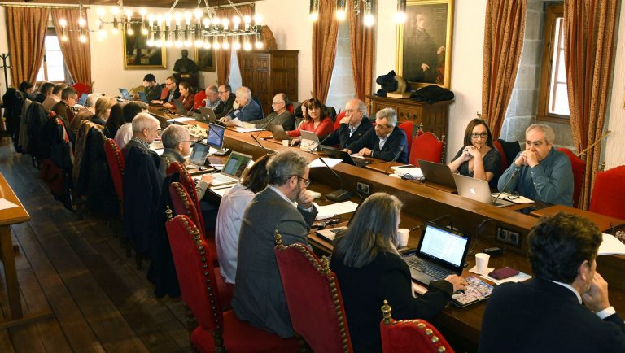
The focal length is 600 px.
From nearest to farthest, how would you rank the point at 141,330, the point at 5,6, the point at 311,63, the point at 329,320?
1. the point at 329,320
2. the point at 141,330
3. the point at 311,63
4. the point at 5,6

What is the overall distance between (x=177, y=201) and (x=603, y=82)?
415 centimetres

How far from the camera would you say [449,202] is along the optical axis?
3.29 m

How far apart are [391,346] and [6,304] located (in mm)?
3308

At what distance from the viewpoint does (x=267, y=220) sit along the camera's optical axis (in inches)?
104

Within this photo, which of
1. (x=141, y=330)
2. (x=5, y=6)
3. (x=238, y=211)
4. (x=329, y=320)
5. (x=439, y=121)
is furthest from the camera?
(x=5, y=6)

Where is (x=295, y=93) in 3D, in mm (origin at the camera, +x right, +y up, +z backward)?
(-283, 1413, -10109)

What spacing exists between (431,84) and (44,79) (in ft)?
30.2

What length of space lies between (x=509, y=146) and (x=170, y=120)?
432 cm

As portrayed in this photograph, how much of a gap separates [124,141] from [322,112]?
2318 millimetres

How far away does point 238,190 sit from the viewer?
10.4 feet

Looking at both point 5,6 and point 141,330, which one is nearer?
point 141,330

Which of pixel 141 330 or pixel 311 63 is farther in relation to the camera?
pixel 311 63

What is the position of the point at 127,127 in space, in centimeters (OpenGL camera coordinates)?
(-173, 46, -557)

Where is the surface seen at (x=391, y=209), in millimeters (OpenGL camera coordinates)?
(305, -127, -2297)

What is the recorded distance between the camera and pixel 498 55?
642 cm

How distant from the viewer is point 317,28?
30.1 feet

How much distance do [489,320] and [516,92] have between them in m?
5.24

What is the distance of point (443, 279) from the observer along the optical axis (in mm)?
2498

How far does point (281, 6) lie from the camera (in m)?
10.3

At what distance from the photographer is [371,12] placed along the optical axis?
4.45m

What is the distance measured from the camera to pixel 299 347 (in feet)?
8.41

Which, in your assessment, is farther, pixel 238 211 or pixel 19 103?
pixel 19 103
